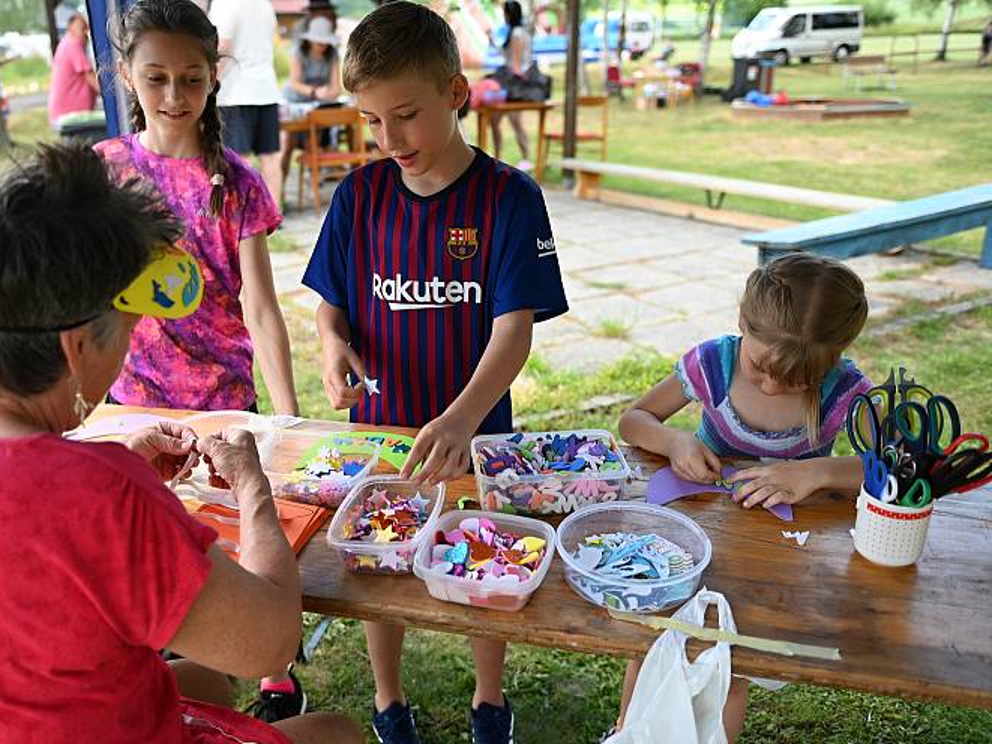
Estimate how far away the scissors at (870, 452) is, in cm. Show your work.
Edges: (872, 390), (880, 500)
Real size across the line of sight ~ 18.7 cm
Size in the image = sqrt((880 - 872)**2 + (500 - 390)**2) = 110 px
Focal length ~ 900 px
Distance = focal length * real size / size in the image = 900 * 18.7 / 110 = 153.0 cm
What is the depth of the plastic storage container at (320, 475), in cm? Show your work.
Edges: (296, 501), (366, 440)
Real size across the line of sight ~ 19.5 cm
Size in the image = sqrt((366 - 296)**2 + (501 - 440)**2) = 93 px
Distance = focal length * real size / size in the image = 900 * 19.5 / 93 = 188.7 cm
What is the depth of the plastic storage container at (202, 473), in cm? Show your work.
Edges: (174, 489), (277, 426)
Real size across the line of sight ~ 27.6 cm
Size in the image = sqrt((277 - 174)**2 + (489 - 426)**2) = 121 px
Distance = focal length * real size / size in the image = 900 * 27.6 / 121 = 205.3 cm
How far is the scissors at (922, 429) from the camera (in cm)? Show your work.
Edges: (884, 425), (961, 425)
Real size across the line of sight ~ 12.6 cm
Size in the image = 961 - 884 = 77 px
Distance = focal length * real size / size in the image = 900 * 12.6 / 77 = 147.3 cm
